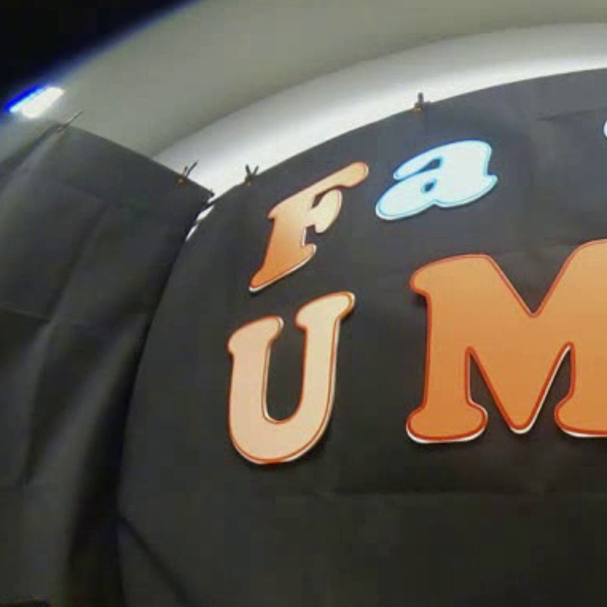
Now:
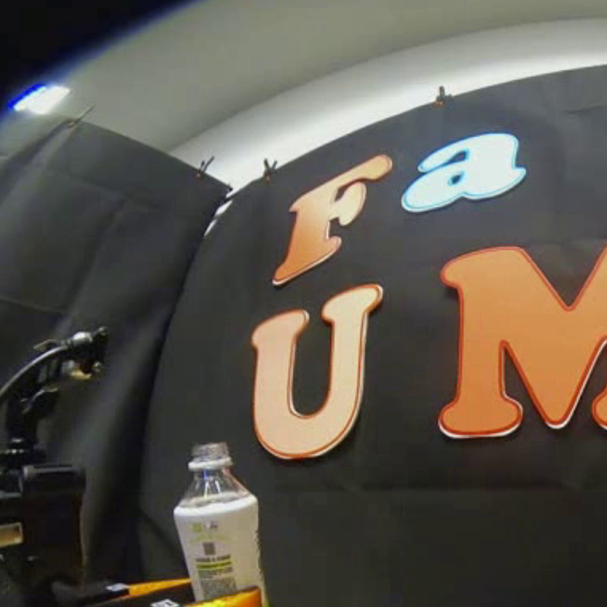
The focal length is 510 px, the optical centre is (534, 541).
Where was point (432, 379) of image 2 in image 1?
[401, 385]
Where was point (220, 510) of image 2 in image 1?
moved
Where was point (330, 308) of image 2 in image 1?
[304, 314]
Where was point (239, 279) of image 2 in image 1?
[217, 285]
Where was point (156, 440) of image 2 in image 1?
[135, 445]
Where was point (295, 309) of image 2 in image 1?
[270, 316]
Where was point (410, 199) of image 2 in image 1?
[384, 207]
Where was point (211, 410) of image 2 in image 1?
[187, 415]
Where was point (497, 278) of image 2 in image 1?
[464, 284]
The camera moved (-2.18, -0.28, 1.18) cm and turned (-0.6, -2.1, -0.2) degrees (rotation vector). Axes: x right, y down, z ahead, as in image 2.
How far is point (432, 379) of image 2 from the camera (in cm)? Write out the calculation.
Same point in image 1: (401, 385)
Lens distortion: too large to triangulate
Estimated depth ≈ 66.4 cm
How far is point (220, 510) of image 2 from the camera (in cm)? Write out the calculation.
Same point in image 1: it moved, so can't triangulate
Estimated depth ≈ 27.4 cm
